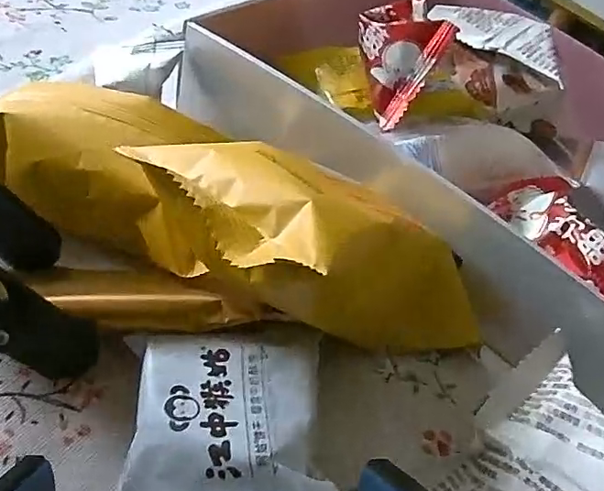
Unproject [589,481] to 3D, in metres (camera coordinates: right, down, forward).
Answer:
(0.073, 0.056, 0.151)

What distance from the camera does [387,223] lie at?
0.17 metres

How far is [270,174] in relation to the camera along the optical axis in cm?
16.0

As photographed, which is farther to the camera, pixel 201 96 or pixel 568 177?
pixel 568 177

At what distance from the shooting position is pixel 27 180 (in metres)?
0.21

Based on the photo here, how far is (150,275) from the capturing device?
0.666 ft

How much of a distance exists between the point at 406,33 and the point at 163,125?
110 millimetres

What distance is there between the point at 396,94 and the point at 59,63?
15.9 cm

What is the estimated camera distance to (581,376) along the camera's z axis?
205mm

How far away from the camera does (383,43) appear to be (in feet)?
0.87

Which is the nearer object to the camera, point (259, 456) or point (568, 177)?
point (259, 456)

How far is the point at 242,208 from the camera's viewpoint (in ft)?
0.51

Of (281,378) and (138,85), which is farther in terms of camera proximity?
(138,85)

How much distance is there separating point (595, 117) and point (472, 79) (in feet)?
0.28

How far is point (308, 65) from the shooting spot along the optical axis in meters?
0.30

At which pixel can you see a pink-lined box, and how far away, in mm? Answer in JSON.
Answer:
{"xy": [517, 308], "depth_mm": 213}

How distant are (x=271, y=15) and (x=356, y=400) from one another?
0.18 metres

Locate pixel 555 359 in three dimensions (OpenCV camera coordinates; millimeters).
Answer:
(76, 32, 190)
